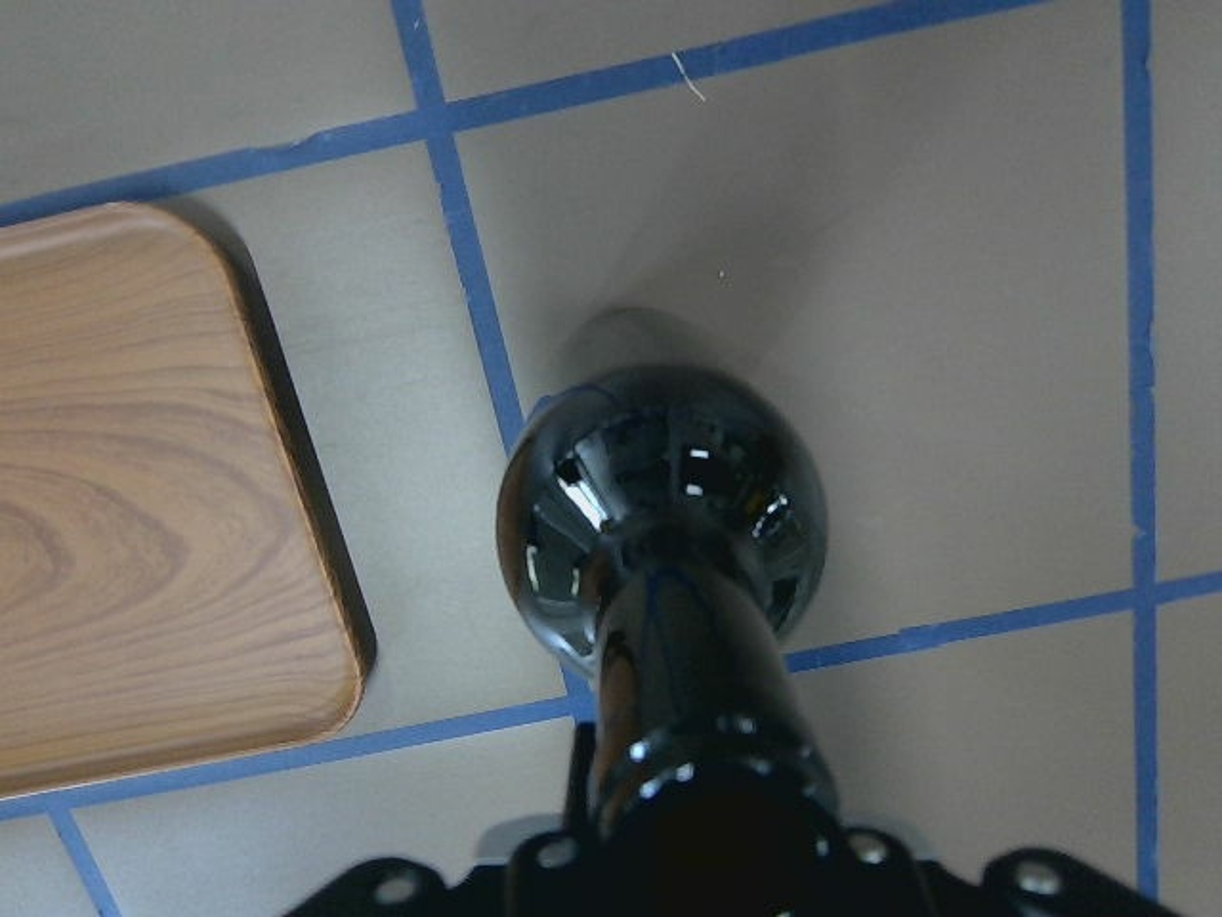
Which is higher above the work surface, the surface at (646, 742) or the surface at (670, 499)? the surface at (646, 742)
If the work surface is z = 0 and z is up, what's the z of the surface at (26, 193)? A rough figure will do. 0.00 metres
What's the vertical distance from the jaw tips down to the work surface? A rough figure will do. 0.19 metres
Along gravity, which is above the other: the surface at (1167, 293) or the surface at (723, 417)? the surface at (723, 417)
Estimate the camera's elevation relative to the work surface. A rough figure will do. 0.32 metres
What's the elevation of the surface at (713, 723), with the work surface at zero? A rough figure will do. 0.22 metres
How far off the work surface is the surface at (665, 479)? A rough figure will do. 0.13 metres
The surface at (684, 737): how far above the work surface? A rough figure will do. 0.22 metres
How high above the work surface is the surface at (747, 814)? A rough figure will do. 0.23 metres
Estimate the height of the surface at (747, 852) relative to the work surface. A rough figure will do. 0.24 metres
